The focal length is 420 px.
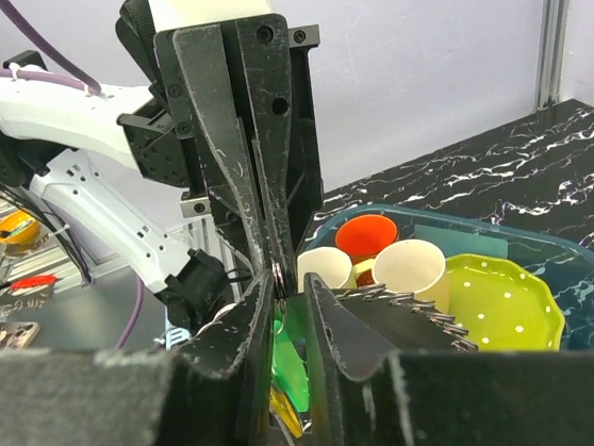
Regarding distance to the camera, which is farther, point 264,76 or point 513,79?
point 513,79

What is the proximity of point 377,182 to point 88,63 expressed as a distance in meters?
0.536

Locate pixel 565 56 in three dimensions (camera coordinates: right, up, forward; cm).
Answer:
(52.6, 32.5, 81.3)

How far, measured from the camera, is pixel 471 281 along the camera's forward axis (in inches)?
21.29

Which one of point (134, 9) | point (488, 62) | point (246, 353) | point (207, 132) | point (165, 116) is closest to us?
point (246, 353)

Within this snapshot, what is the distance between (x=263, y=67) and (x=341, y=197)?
0.625m

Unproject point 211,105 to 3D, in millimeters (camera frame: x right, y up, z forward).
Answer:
(-37, 51, 180)

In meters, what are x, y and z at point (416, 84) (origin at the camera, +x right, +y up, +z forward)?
(0.232, 0.268, 0.809)

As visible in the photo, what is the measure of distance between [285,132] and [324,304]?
3.64 inches

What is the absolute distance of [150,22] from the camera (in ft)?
0.817

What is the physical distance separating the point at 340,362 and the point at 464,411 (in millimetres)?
41

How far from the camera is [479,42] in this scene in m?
0.788

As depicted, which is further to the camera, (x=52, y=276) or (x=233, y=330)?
(x=52, y=276)

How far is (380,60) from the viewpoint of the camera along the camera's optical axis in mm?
764

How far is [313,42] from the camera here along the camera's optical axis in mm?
198

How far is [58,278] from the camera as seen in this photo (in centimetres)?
85.6

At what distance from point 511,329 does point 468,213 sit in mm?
246

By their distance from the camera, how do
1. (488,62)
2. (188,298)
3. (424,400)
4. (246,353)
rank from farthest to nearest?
(488,62) > (188,298) > (246,353) > (424,400)

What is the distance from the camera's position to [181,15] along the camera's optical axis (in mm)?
194

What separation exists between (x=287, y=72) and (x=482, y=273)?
17.92 inches

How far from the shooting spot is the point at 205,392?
0.043 meters

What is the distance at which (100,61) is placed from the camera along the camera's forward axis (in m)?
0.658

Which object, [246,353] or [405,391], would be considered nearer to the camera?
[405,391]
